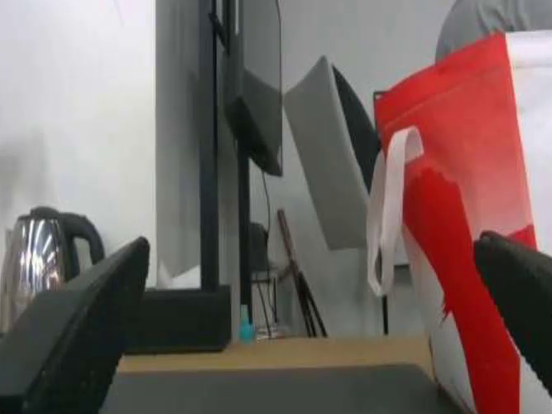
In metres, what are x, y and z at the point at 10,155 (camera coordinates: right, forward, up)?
(-0.668, 1.011, 0.098)

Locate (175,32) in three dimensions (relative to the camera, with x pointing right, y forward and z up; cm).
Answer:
(-27.3, 110.4, 35.9)

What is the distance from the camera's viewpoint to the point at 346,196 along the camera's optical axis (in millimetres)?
1974

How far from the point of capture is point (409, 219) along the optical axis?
41.9cm

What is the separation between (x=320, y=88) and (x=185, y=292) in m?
1.170

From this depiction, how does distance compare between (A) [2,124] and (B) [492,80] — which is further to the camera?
(A) [2,124]

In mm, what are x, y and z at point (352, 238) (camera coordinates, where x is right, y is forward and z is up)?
(404, 2109, -124)

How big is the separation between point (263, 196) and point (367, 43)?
120.1 cm

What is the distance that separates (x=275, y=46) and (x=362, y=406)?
4.056 ft

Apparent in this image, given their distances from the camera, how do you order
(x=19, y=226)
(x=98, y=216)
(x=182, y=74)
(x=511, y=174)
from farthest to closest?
(x=182, y=74) → (x=98, y=216) → (x=19, y=226) → (x=511, y=174)

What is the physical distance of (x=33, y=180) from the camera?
100.6cm

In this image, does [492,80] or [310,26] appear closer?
[492,80]

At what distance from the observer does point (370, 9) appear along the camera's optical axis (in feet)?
10.228

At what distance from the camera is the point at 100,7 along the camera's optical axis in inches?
39.05

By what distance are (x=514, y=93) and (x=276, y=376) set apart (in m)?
0.463

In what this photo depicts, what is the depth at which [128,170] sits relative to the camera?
98.1cm

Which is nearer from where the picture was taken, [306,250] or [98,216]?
[98,216]

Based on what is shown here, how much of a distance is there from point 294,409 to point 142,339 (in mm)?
456

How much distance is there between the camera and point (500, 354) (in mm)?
343

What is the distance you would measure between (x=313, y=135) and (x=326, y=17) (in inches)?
56.68

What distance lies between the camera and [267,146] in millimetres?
1319

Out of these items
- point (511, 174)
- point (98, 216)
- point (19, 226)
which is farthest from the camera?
point (98, 216)

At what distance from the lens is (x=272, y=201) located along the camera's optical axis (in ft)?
11.046
